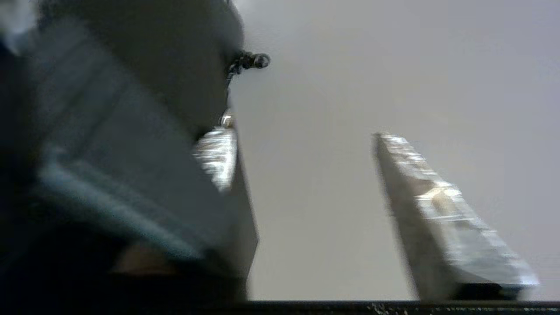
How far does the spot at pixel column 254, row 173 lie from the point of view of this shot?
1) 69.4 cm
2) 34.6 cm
2
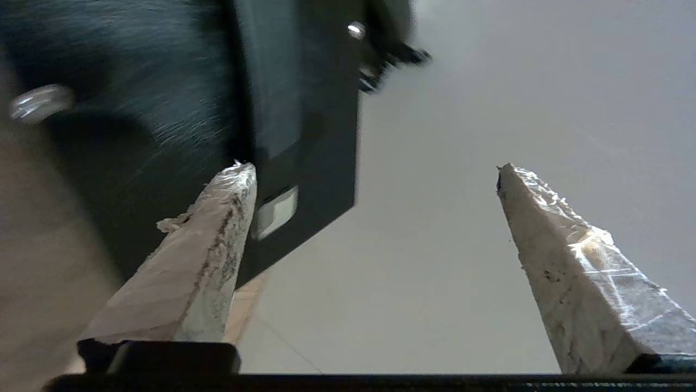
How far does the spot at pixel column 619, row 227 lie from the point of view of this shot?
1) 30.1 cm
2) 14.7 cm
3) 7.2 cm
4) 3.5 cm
1
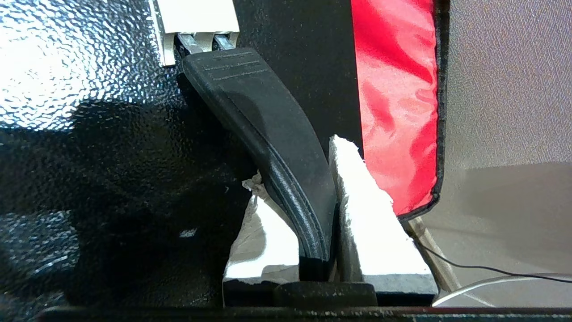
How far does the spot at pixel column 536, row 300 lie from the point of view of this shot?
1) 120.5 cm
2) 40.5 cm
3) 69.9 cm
2
